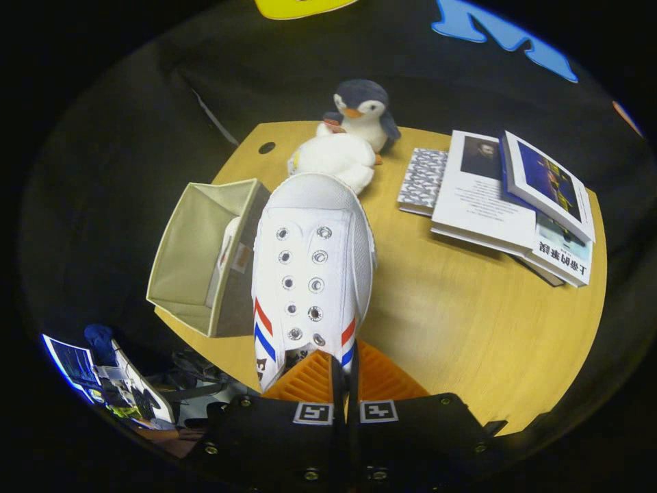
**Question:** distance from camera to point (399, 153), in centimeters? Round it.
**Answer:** 47 cm

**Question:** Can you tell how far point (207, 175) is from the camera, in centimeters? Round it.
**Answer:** 95 cm

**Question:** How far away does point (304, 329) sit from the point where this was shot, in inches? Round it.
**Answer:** 5 in

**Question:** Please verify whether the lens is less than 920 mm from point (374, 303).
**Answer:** Yep

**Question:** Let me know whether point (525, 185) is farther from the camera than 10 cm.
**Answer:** Yep

